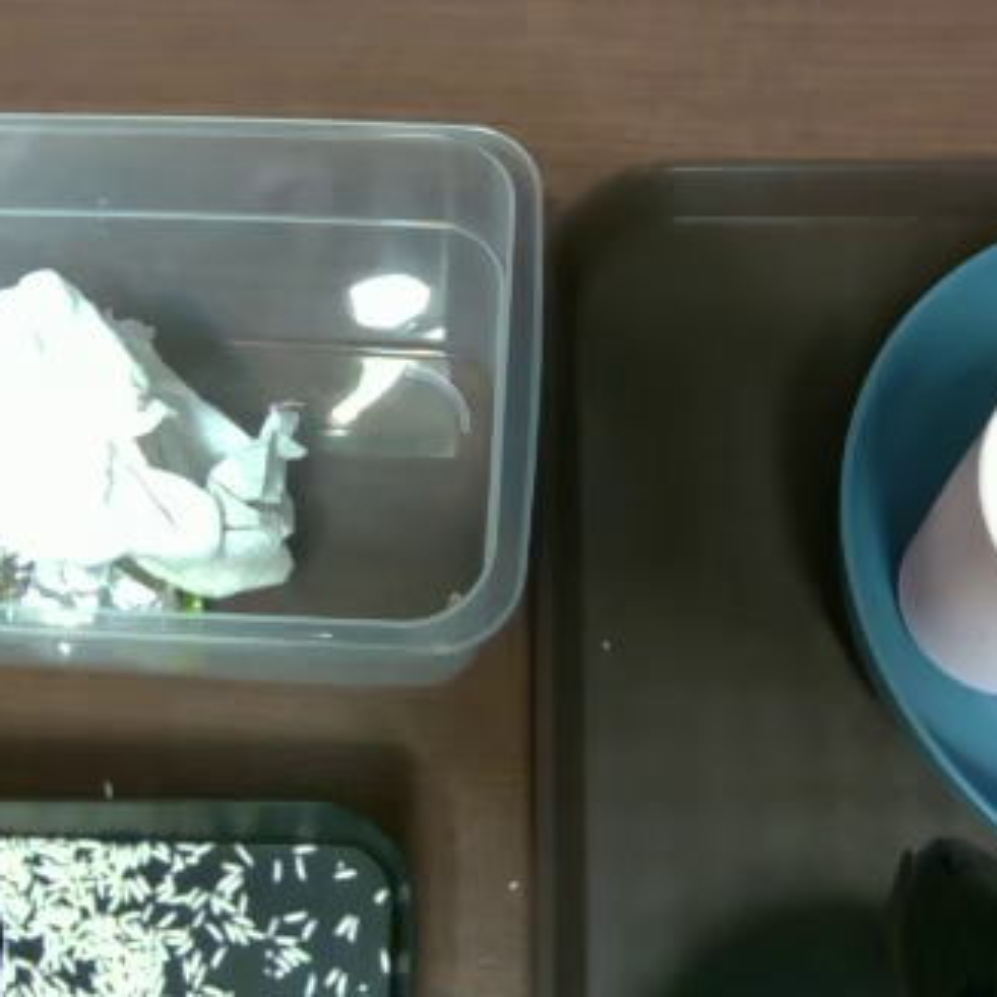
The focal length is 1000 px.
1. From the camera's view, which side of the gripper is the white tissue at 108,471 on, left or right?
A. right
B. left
B.
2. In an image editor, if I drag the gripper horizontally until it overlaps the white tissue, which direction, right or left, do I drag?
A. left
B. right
A.
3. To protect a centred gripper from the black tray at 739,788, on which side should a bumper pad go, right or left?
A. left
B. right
B.
